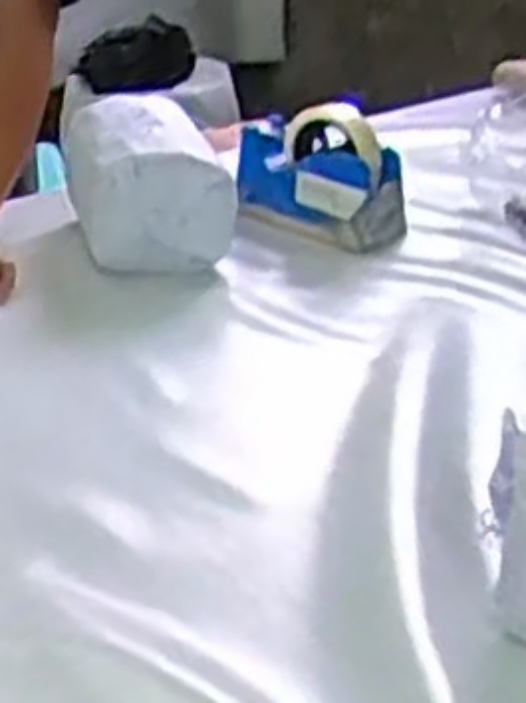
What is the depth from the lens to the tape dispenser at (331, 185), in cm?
123.1
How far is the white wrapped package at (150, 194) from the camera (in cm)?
119.6
